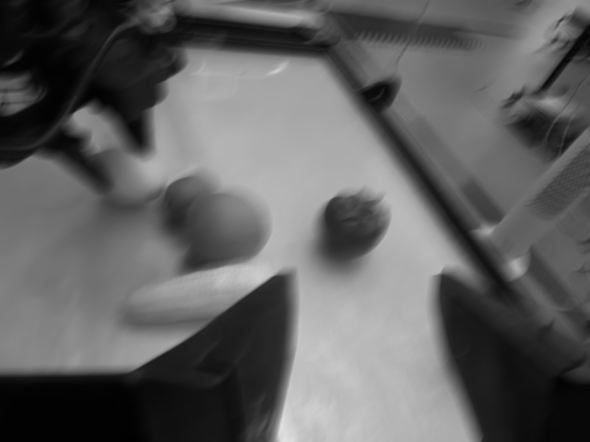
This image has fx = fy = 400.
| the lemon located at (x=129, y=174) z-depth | 0.38 m. |
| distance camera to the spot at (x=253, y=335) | 0.07 m. |
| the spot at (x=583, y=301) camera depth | 1.74 m. |
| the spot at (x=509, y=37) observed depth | 4.17 m. |
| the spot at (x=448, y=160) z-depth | 2.29 m. |
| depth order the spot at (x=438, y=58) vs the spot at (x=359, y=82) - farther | The spot at (x=438, y=58). |
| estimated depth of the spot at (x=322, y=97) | 0.67 m. |
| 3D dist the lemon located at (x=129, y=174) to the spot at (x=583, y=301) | 2.06 m. |
